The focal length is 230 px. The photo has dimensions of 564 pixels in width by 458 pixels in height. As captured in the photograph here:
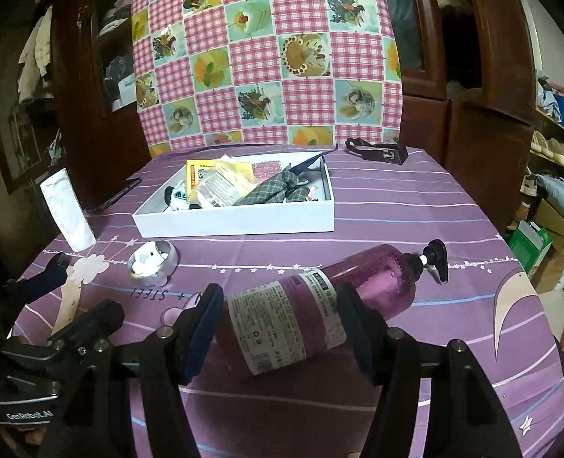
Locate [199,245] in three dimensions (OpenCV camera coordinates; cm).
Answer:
(-9.9, 2.0, 26.4)

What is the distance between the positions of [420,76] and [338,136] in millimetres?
288

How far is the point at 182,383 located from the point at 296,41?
599 millimetres

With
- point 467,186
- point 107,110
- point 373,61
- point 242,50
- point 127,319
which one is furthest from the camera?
point 107,110

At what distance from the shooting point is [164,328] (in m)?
0.074

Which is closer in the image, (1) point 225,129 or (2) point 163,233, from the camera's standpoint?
(2) point 163,233

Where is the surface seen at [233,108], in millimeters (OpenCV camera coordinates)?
(-128, -320, 544)

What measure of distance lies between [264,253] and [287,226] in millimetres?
41

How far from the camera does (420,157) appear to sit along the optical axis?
44.1 cm

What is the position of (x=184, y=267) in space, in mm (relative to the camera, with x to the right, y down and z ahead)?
(-108, 42, 234)

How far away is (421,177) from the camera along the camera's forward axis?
0.363 metres

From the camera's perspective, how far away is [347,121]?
51.8 centimetres

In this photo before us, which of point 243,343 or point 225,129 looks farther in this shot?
point 225,129

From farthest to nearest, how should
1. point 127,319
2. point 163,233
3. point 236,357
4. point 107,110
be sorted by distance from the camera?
point 107,110 → point 163,233 → point 127,319 → point 236,357

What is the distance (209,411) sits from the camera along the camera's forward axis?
11.2 centimetres

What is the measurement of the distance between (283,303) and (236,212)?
0.496 ft

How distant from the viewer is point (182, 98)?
53.9cm

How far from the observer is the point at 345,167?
42.2 centimetres

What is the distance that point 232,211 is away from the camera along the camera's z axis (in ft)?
0.824

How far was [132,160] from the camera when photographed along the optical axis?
27.48 inches

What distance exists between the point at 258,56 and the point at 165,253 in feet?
1.631

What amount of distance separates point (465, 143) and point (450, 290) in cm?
53.3
